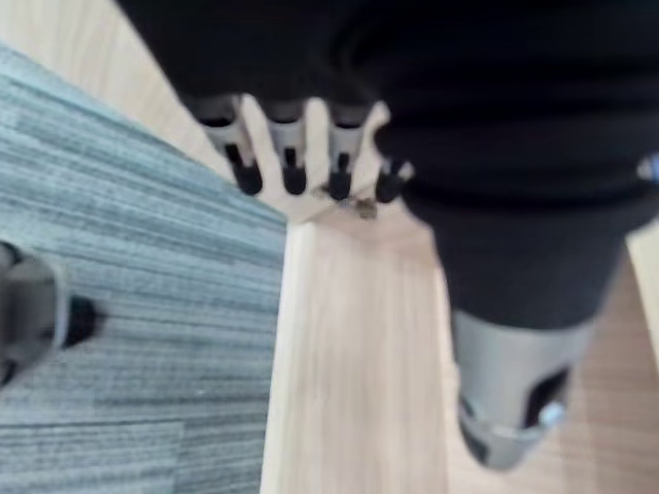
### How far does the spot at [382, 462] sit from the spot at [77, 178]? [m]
0.589 metres

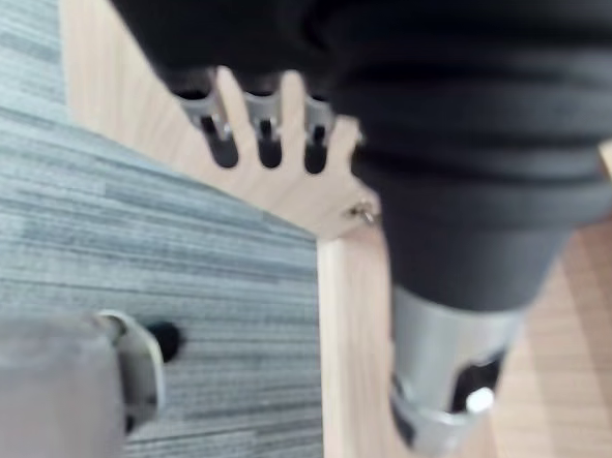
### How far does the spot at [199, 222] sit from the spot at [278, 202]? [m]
0.138 metres

